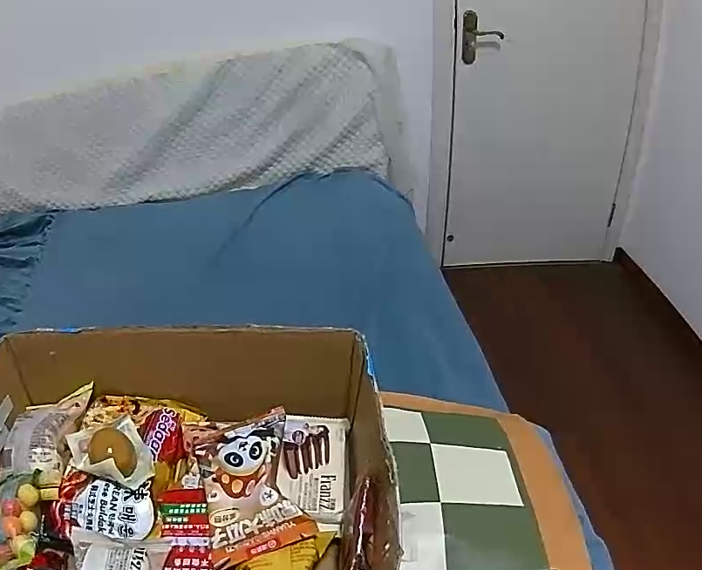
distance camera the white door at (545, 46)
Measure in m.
Maybe 1.733 m.
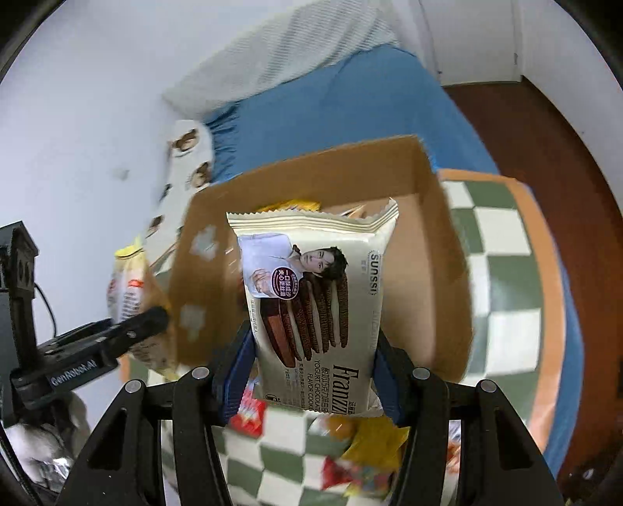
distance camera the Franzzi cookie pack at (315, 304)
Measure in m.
Maybe 0.094 m.
